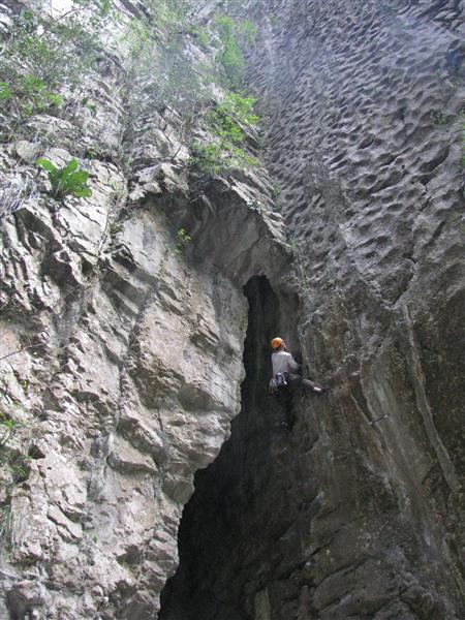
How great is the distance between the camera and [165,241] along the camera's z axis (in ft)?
27.2

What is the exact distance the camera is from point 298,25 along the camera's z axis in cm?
1428

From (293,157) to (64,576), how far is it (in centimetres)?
846

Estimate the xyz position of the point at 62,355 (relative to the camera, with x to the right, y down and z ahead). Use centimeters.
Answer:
(-187, 51, 624)

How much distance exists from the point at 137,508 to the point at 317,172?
6.49 m

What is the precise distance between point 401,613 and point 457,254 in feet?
13.6

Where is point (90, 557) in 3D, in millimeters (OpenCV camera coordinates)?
(-1389, 2420, 5531)

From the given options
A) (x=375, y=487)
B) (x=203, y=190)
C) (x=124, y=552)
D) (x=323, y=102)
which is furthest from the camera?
(x=323, y=102)

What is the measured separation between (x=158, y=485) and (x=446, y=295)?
4096mm

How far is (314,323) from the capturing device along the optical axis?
328 inches

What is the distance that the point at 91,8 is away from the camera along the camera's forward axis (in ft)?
38.9

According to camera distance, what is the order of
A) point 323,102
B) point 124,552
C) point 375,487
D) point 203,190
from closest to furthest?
1. point 124,552
2. point 375,487
3. point 203,190
4. point 323,102

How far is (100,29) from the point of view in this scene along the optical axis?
39.4 feet

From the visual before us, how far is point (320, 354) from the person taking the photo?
809cm

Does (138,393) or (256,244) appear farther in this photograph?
(256,244)

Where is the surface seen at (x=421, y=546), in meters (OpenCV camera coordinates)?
(2.13, 2.67, 6.40)

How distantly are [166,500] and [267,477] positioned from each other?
234cm

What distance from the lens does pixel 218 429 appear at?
289 inches

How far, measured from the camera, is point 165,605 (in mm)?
8875

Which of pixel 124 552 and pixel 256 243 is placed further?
pixel 256 243

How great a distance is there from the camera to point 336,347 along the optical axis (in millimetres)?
7906

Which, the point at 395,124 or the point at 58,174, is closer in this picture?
the point at 58,174

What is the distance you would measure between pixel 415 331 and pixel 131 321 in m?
3.55
